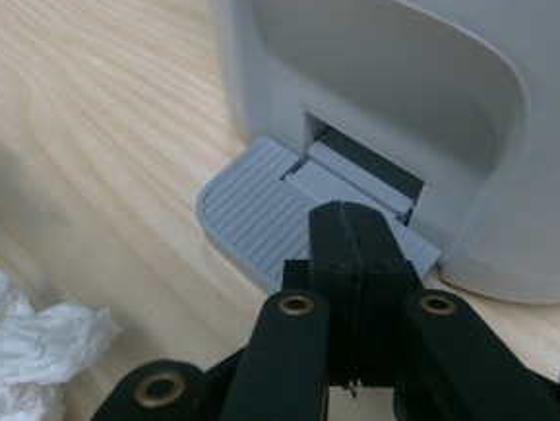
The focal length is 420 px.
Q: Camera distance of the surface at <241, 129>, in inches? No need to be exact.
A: Approximately 6 in.
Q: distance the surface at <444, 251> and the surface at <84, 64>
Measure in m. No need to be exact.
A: Approximately 0.17 m.
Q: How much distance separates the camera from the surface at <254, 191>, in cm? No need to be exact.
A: Approximately 13 cm.
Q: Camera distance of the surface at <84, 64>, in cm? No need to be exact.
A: Approximately 19 cm.
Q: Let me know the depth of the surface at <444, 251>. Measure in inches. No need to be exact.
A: Approximately 4 in.
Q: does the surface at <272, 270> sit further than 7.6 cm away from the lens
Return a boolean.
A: True
